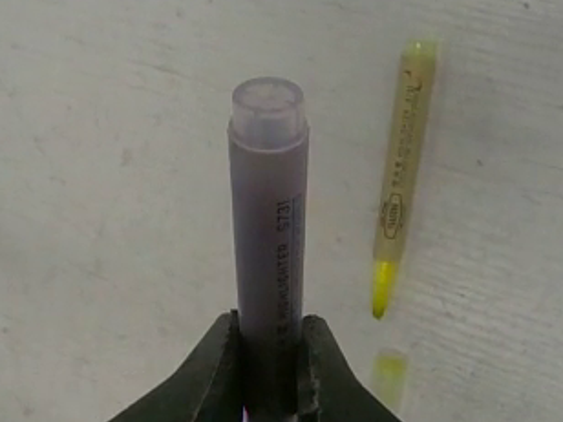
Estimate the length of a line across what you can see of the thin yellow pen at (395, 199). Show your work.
Real span ≈ 10.5 cm
Endpoints: (376, 316), (422, 41)
Span in the image = √((422 − 376)² + (316 − 41)²) = 279 px
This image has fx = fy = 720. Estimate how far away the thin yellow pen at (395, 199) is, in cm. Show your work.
Depth = focal length × real span ÷ span in the image = 720 × 10.5 ÷ 279 = 27.1 cm
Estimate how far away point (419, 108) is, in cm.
25.3
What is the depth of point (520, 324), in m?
0.270
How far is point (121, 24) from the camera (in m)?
0.289
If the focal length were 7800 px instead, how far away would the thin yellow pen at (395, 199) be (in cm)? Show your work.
Depth = focal length × real span ÷ span in the image = 7800 × 10.5 ÷ 279 = 293.5 cm
